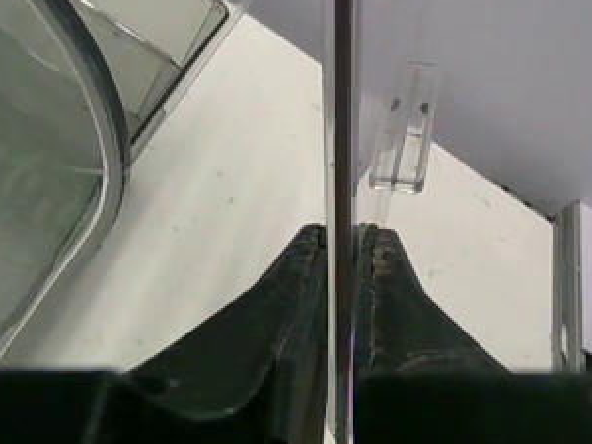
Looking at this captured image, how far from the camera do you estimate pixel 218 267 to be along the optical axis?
505mm

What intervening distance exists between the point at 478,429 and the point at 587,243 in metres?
0.78

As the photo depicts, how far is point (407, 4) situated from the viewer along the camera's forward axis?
2.190 feet

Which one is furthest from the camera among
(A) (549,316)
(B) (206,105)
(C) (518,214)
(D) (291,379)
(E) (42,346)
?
(C) (518,214)

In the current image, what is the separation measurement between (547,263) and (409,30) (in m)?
0.25

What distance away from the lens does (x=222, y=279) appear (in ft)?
1.65

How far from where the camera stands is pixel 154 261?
1.586 ft

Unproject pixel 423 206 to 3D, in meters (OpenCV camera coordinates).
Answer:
(0.108, -0.014, 0.649)

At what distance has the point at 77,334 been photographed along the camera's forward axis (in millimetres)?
434

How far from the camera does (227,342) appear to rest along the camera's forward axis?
0.09 metres

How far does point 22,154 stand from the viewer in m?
0.47

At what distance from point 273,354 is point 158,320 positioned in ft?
1.27

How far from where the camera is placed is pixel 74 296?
1.462 ft

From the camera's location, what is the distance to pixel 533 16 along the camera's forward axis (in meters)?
0.65

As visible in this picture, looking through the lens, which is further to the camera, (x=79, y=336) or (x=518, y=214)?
(x=518, y=214)

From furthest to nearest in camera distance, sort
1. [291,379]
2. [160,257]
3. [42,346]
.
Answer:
[160,257], [42,346], [291,379]

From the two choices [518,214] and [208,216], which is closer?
[208,216]

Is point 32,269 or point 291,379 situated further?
point 32,269

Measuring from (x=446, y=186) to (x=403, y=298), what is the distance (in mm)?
589

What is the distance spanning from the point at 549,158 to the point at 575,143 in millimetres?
32

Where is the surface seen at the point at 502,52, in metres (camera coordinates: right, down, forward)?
(0.187, -0.154, 0.682)

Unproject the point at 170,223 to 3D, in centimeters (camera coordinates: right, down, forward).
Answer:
(-7.8, 0.0, 50.4)

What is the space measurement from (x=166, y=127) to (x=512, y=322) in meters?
0.32
